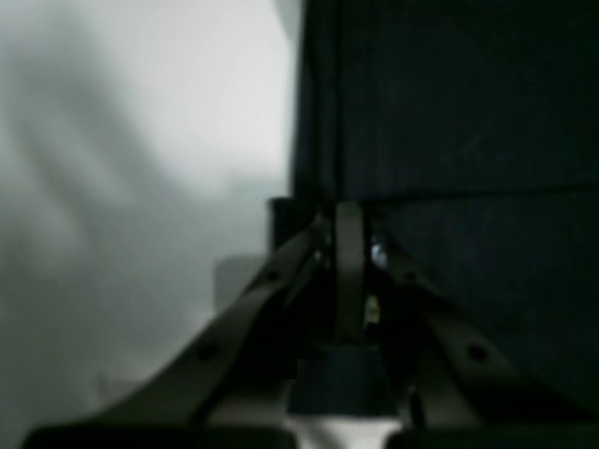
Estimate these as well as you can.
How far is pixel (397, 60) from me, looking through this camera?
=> 13 cm
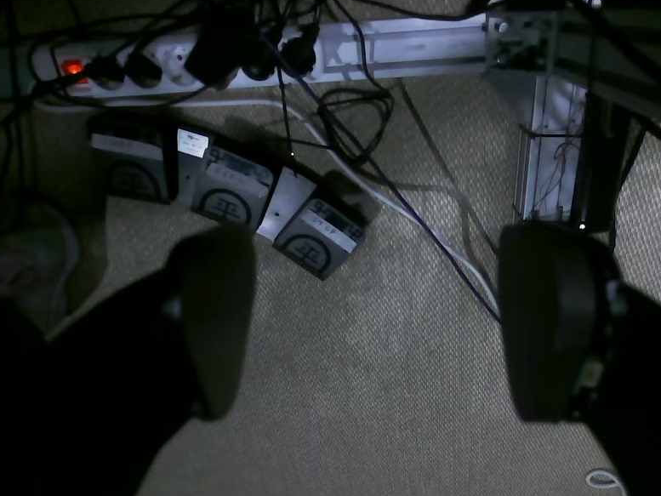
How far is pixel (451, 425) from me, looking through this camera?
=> 75 cm
